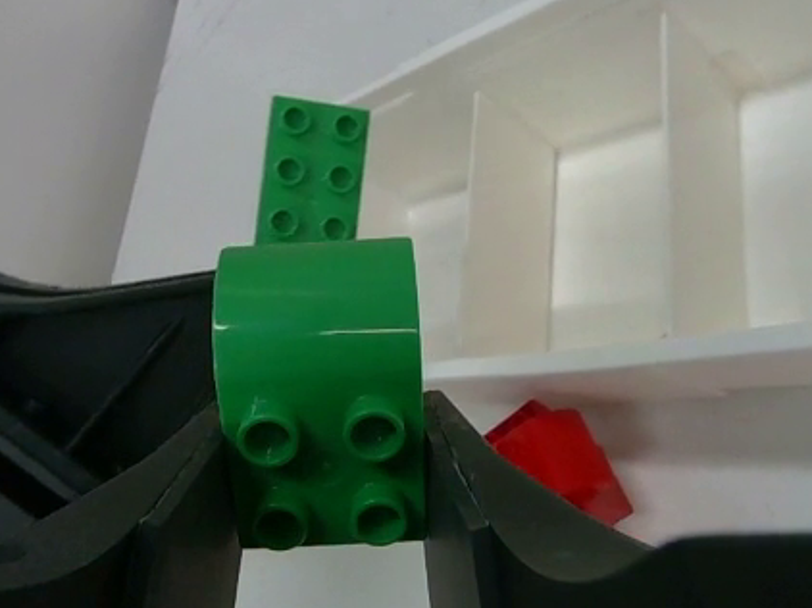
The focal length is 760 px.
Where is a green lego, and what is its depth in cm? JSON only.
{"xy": [316, 351], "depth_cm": 11.1}
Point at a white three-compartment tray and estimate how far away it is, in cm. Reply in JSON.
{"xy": [685, 177], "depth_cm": 25.9}
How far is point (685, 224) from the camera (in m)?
0.254
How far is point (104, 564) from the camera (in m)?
0.069
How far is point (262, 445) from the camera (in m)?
0.113
